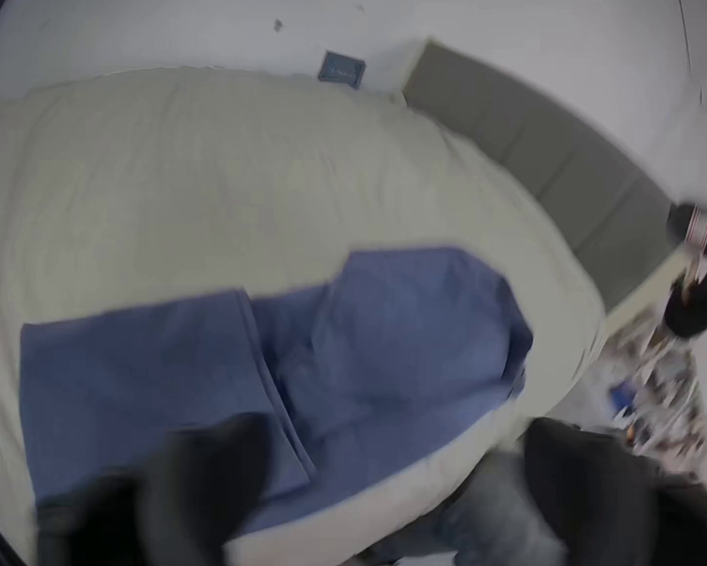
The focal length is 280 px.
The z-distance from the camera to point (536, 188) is 22 inches.
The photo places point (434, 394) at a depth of 8 inches.
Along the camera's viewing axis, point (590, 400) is 43 inches out.
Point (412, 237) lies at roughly 14 inches from the camera.
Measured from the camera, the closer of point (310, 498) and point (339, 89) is point (310, 498).
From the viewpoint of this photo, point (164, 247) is 9 inches away.
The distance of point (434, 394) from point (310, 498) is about 5 inches.
